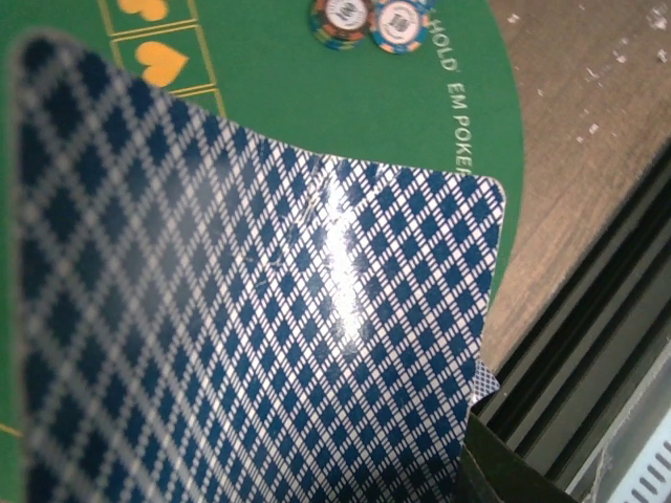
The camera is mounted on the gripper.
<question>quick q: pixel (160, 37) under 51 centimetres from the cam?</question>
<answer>Yes.</answer>
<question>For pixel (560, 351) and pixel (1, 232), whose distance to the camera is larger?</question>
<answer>Pixel (560, 351).</answer>
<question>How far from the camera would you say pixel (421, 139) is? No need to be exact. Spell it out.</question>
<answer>Twenty-nine centimetres.</answer>
